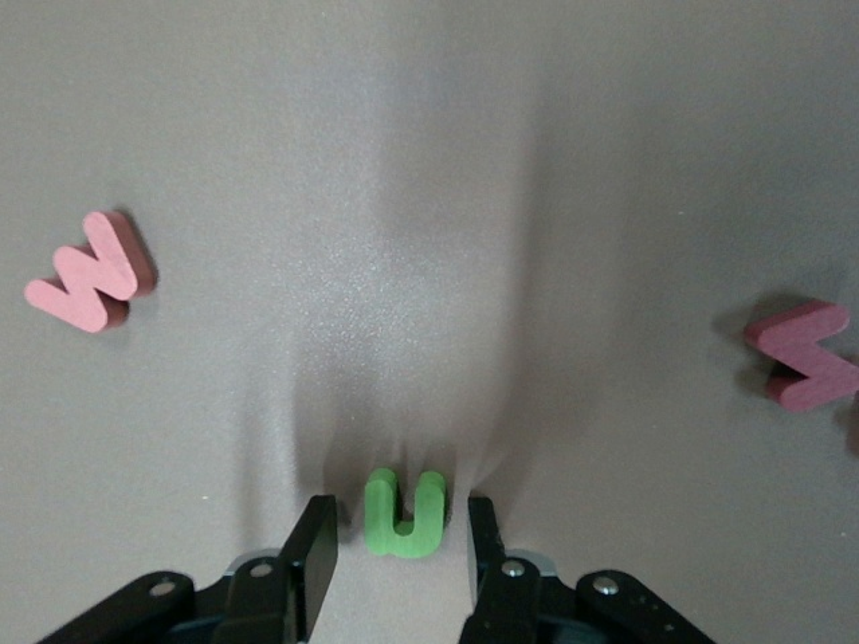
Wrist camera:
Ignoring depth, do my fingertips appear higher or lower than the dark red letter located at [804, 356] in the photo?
lower

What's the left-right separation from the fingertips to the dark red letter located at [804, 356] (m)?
right: 0.105 metres

